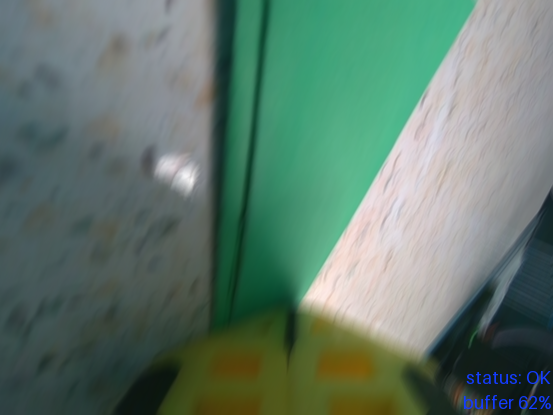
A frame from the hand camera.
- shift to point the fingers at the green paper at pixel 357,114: Right: 13 millimetres, up: 55 millimetres
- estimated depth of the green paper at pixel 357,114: 72 millimetres
